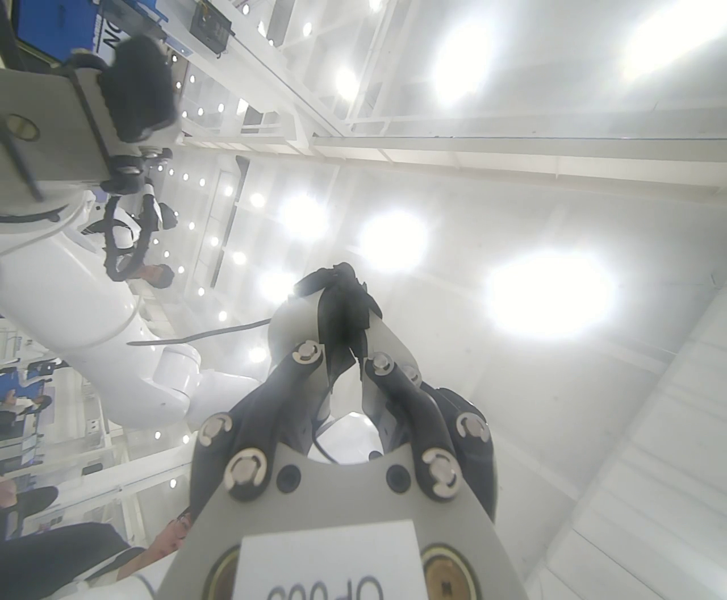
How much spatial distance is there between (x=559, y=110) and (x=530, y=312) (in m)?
2.695

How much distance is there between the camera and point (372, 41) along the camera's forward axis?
448.6 centimetres

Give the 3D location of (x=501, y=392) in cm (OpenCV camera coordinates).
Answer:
(257.1, 159.7, 429.8)

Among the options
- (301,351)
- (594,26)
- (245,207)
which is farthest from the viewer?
(245,207)

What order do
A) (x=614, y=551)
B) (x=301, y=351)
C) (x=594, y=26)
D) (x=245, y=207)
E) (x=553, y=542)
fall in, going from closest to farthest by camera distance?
(x=301, y=351), (x=594, y=26), (x=614, y=551), (x=553, y=542), (x=245, y=207)

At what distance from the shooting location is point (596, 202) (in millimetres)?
3412

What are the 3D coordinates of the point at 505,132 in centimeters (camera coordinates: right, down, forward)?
(219.1, -233.7, 356.9)

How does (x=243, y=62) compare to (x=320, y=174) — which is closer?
(x=243, y=62)

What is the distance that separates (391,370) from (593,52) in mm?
4879

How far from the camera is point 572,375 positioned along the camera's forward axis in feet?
12.845

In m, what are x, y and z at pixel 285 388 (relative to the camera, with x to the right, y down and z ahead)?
(-0.021, 0.029, 0.082)

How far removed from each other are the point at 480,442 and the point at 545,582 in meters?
7.003

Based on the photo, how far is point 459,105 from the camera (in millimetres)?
3891

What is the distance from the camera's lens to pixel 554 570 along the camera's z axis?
4.119 meters

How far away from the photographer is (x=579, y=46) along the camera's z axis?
296.5 centimetres

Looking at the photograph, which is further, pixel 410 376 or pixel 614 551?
pixel 614 551

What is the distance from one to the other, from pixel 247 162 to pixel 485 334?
664.3 centimetres

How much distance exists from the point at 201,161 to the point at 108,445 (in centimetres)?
690.5

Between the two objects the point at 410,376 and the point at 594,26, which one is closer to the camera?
the point at 410,376

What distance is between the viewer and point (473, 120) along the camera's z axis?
12.468ft

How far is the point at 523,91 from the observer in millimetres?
3357

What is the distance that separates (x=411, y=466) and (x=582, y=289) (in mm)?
4929

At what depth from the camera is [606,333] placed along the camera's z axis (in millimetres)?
3700
